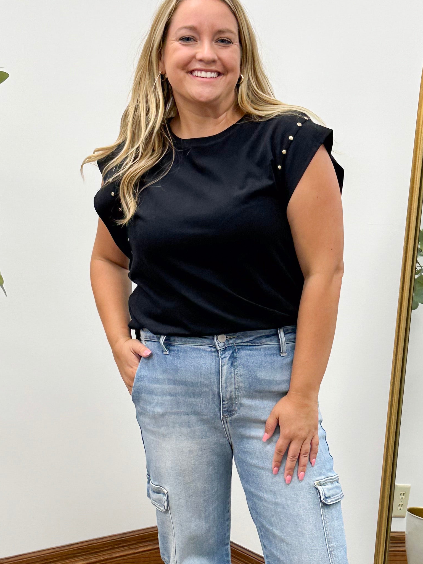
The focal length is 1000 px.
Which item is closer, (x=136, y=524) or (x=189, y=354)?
(x=189, y=354)

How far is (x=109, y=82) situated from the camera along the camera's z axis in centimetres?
273

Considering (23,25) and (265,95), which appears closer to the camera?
(265,95)

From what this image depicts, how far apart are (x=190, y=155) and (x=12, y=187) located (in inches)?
36.5

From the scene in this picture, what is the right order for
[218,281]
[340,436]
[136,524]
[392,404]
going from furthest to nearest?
[136,524] → [340,436] → [392,404] → [218,281]

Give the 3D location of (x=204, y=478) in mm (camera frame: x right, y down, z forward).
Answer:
(-12, 351, 1769)

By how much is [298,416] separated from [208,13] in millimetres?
699

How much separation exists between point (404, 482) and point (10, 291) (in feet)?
3.76

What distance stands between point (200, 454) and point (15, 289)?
1.01 m

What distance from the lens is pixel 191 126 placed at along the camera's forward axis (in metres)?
1.80

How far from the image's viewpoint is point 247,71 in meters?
1.80

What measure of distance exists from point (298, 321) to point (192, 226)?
244 mm

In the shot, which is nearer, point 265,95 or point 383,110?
point 265,95

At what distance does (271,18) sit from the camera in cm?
253

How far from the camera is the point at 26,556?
2.65m

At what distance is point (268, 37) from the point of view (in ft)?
8.34

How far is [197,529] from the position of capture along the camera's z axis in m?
1.78

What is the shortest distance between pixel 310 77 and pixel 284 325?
895 millimetres

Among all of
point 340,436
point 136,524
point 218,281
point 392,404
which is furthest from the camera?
point 136,524

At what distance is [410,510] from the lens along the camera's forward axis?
1.98m

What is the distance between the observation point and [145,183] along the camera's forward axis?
1.80 meters

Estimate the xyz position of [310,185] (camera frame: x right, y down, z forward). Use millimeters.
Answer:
(165, -159, 1672)

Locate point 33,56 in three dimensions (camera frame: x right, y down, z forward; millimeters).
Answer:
(-451, -570, 2578)
